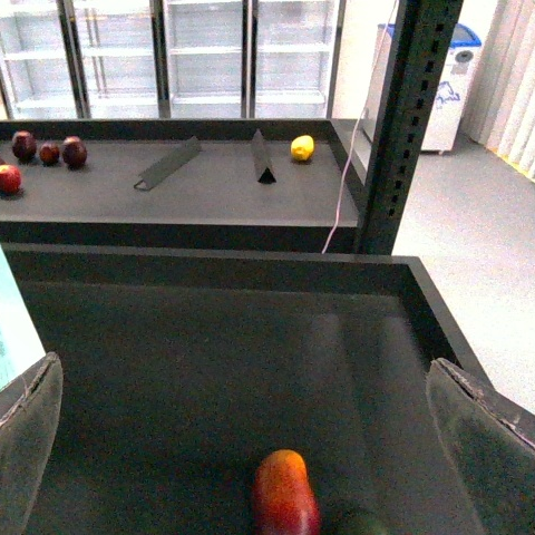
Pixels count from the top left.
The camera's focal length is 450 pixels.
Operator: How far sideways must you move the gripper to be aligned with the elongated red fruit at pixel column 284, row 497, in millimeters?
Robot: 70 mm to the right
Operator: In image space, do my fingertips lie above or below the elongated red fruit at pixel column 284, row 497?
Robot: above
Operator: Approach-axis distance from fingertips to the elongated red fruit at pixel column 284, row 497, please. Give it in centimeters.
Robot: 19.8 cm
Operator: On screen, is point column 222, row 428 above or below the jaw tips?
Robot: below
